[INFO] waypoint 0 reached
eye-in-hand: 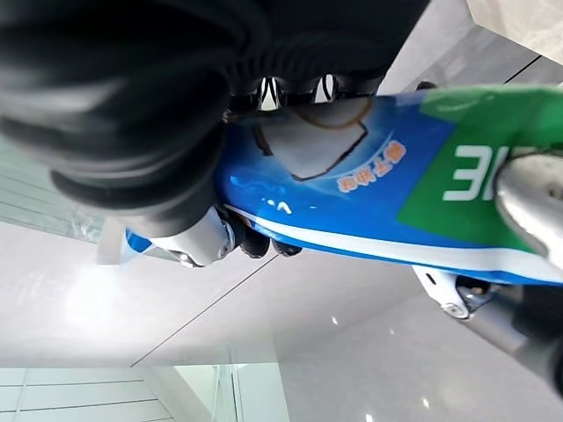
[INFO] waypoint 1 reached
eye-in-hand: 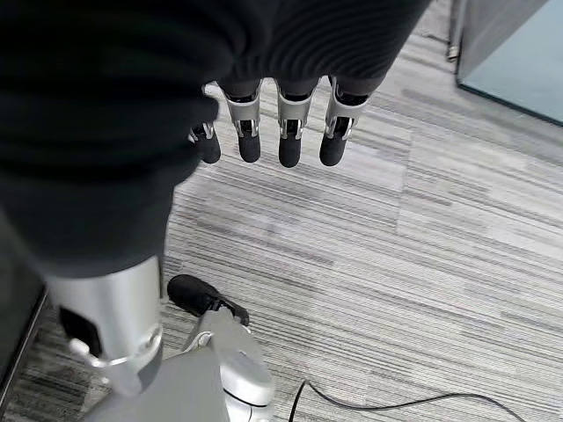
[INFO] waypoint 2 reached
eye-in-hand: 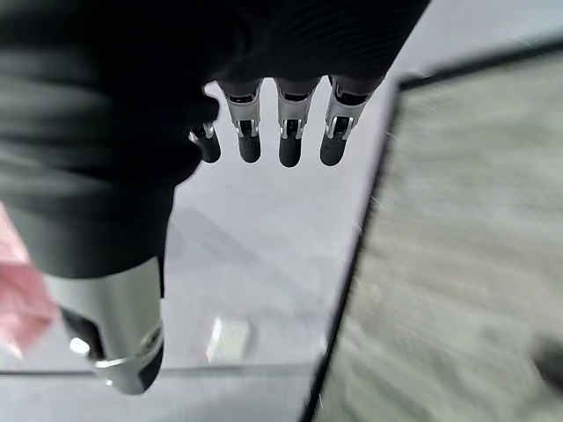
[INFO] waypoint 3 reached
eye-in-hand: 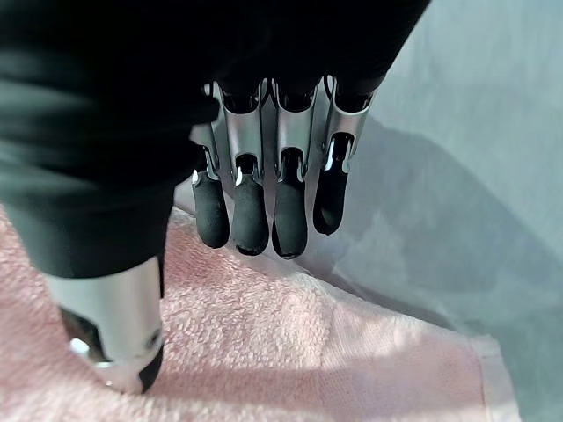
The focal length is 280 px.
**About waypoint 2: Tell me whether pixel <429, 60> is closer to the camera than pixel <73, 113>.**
no

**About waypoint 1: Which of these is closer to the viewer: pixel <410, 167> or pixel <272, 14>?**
pixel <272, 14>

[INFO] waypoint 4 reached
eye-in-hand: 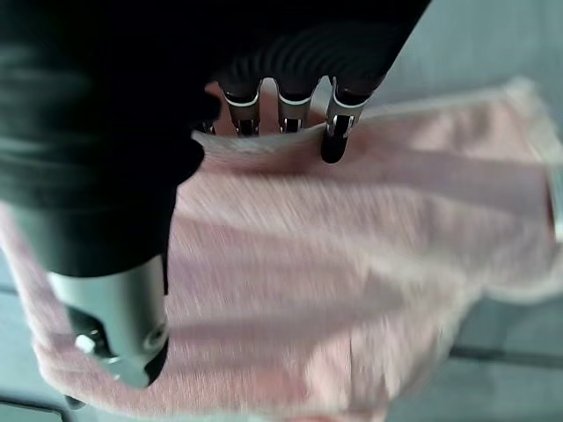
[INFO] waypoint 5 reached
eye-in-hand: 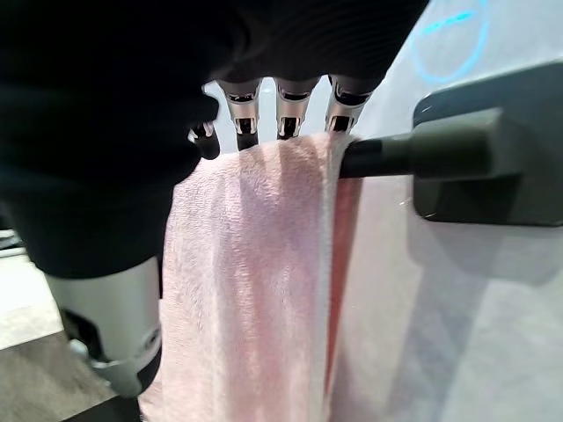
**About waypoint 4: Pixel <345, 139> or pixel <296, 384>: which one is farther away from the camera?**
pixel <296, 384>

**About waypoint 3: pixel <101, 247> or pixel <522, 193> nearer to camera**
pixel <101, 247>

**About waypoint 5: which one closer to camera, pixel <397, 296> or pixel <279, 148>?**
pixel <279, 148>

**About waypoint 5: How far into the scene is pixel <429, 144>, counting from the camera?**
about 13.6 centimetres

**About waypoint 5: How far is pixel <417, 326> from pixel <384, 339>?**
about 2.9 centimetres

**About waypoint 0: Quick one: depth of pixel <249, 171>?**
about 10.1 centimetres

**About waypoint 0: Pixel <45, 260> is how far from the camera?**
about 66.8 centimetres

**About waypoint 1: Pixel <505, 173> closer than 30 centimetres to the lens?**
no

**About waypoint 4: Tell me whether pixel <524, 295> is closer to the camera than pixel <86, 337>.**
no

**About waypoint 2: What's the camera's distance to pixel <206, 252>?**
about 62.0 centimetres

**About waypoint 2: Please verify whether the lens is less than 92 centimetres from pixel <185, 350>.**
yes

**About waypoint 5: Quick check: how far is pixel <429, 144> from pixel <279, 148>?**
about 7.8 centimetres

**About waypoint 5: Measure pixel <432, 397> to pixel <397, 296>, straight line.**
about 7.6 centimetres

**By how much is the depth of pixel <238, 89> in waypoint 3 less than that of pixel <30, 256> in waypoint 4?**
9.7 centimetres

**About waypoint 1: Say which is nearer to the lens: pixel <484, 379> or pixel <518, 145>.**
pixel <484, 379>

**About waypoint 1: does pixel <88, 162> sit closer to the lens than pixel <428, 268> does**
yes

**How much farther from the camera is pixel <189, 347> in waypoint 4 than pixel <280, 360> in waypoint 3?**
10.1 centimetres

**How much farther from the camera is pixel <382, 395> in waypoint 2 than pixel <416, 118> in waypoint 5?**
49.9 centimetres

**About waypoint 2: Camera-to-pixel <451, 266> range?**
about 65.6 centimetres

